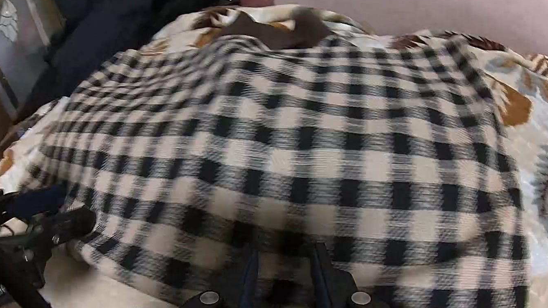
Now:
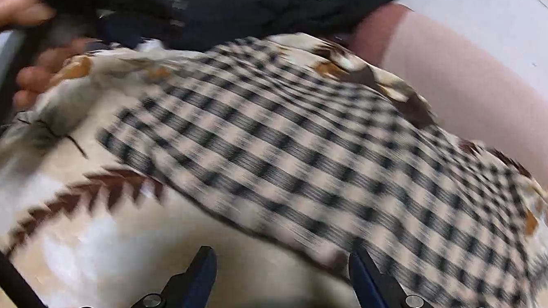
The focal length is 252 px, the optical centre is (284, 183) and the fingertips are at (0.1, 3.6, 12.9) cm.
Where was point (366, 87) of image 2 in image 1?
[224, 37]
